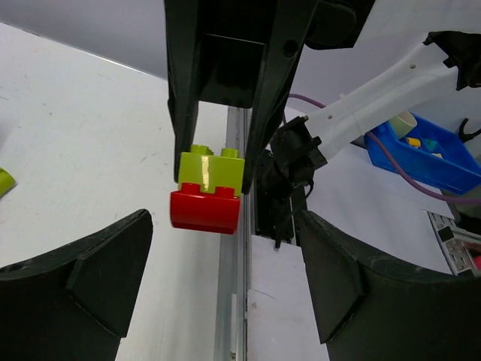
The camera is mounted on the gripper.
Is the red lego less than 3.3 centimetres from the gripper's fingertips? yes
